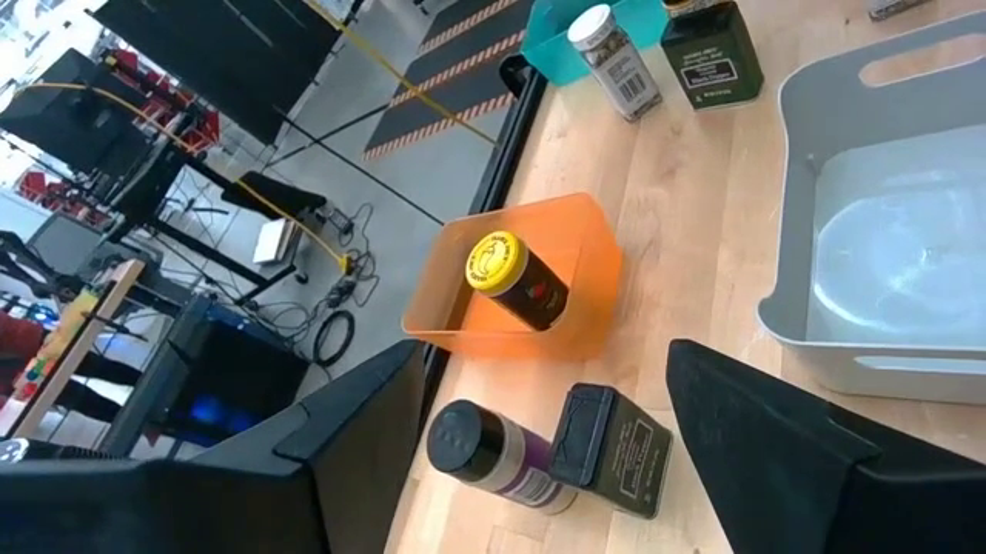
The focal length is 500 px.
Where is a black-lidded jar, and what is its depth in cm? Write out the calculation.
Location: (484, 448)
Edge pixels: (488, 492), (519, 426)
Size in the image = √((519 - 488)² + (492 - 426)²) = 73 px
True size ≈ 4.2 cm
Depth = focal length · true size / size in the image = 500 · 4.2 / 73 = 28.8 cm
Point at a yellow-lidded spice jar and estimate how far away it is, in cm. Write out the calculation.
Location: (509, 274)
Edge pixels: (501, 305), (535, 253)
Size in the image = √((535 - 501)² + (305 - 253)²) = 62 px
True size ≈ 4.4 cm
Depth = focal length · true size / size in the image = 500 · 4.4 / 62 = 35.5 cm
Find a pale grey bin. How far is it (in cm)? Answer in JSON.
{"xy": [874, 305], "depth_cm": 29.0}
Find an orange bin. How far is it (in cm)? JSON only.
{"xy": [450, 308], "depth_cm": 50.4}
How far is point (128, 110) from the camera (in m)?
2.439
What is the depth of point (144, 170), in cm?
240.7
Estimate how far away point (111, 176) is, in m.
2.416
